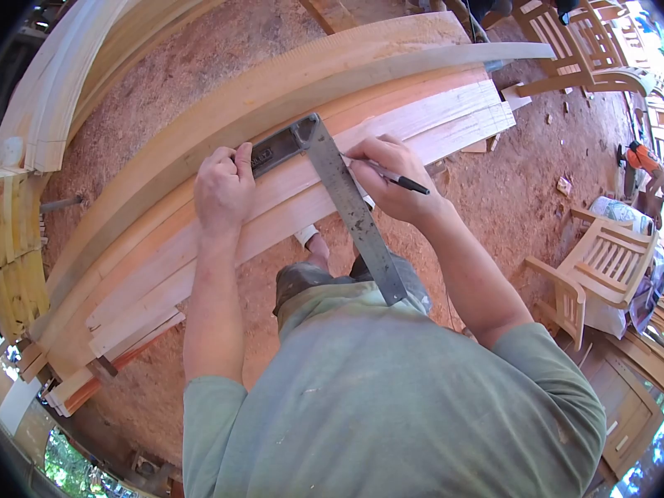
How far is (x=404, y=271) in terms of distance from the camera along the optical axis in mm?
701

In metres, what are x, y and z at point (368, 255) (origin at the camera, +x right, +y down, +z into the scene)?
(0.059, 0.010, 0.411)

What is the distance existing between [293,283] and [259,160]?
36.6 cm

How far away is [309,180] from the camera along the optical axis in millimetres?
365

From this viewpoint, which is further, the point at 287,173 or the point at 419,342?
the point at 287,173

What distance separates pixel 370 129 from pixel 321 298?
342mm

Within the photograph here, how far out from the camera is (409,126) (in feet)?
1.16

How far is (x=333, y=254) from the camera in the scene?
135.4 centimetres

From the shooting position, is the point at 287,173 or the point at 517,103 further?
the point at 517,103

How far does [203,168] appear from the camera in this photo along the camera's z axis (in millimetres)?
308

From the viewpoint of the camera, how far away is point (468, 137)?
0.37m

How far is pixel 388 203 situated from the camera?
0.964ft

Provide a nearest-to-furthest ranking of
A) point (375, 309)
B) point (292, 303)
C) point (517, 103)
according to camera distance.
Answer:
1. point (375, 309)
2. point (292, 303)
3. point (517, 103)

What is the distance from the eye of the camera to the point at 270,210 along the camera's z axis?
376mm

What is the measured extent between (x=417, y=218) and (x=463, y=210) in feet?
4.06

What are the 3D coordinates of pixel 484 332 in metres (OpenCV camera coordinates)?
(0.232, 0.128, 0.324)

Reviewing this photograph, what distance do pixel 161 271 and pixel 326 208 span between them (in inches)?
12.52

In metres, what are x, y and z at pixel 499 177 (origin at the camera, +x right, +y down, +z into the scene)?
(1.021, -0.440, 1.272)

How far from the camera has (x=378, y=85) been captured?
367 mm

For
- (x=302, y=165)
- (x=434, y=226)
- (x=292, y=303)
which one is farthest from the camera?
(x=292, y=303)

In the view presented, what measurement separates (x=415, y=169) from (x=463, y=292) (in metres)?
0.18

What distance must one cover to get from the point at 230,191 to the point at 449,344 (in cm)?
34.7

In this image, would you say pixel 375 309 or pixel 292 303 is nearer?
pixel 375 309
